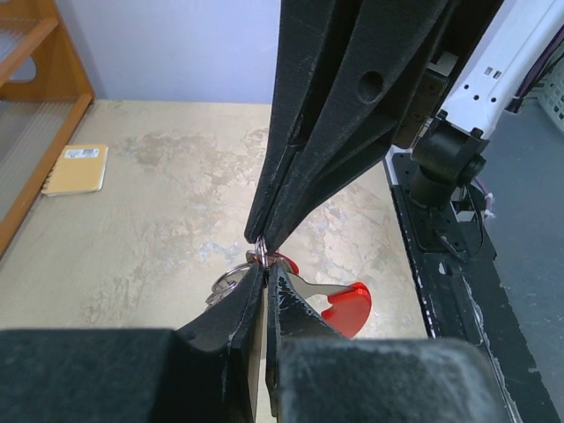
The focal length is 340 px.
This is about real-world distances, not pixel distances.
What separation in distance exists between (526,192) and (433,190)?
20.4cm

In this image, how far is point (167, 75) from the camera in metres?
0.687

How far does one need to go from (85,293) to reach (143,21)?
1.580ft

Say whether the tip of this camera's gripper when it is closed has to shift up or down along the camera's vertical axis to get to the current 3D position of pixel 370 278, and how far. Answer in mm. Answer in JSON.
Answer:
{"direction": "down", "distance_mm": 62}

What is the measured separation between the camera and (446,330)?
417 mm

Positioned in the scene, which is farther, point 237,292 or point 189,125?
point 189,125

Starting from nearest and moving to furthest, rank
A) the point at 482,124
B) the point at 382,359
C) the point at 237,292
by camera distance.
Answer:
the point at 382,359, the point at 237,292, the point at 482,124

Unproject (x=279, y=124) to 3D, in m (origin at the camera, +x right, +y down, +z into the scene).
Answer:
(-0.002, -0.033, 0.125)

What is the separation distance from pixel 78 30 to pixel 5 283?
0.469 meters

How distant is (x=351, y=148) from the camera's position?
5.50 inches

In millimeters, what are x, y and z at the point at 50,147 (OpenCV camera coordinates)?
(-388, -110, 558)

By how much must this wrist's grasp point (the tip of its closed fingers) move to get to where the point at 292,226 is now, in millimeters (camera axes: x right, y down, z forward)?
(11, -20, -4)

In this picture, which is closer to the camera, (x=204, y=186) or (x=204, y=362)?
(x=204, y=362)

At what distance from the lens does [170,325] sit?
408mm

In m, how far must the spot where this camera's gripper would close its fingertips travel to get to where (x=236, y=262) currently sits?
0.326

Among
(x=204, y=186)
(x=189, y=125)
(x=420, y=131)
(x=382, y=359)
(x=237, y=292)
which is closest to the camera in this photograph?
(x=382, y=359)

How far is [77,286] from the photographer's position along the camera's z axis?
431 millimetres

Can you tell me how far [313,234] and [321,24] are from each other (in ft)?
1.332

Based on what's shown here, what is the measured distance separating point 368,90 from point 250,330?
0.081 meters

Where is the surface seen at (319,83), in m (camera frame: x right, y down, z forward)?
(0.011, -0.045, 0.117)

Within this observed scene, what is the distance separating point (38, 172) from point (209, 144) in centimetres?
26.7

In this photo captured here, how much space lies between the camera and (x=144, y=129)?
624mm

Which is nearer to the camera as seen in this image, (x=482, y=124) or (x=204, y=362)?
(x=204, y=362)

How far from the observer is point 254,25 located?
612 millimetres

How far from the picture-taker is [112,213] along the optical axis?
1.652ft

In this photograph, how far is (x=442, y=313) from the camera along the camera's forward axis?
430 mm

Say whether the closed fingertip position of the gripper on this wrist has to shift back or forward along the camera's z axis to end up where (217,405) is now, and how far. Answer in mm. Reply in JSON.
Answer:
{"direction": "back", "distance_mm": 94}
